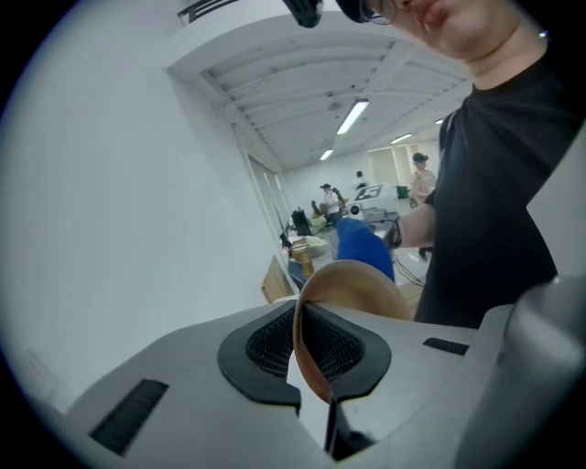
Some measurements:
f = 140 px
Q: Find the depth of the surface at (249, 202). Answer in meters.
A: 1.371 meters.
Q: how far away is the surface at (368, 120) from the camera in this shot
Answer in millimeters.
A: 2593 millimeters.
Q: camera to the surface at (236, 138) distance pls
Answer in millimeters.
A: 1439 millimeters.
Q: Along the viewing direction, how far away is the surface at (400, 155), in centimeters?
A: 513.1 centimeters.
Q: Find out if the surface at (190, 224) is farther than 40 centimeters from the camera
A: Yes.
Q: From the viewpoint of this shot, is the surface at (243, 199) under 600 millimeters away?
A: No.
